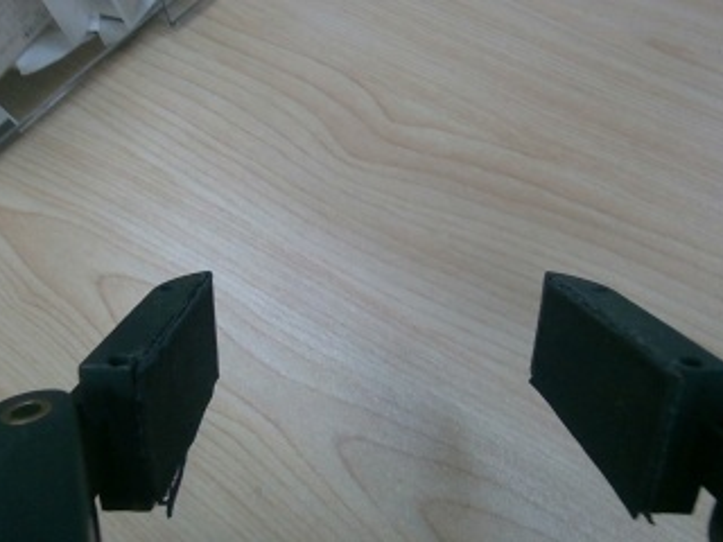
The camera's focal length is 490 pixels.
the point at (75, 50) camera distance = 7.8 in
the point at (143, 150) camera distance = 7.6 in
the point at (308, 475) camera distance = 5.4 in
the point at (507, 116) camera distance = 8.1 in
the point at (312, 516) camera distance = 5.2 in
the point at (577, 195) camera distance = 7.3 in
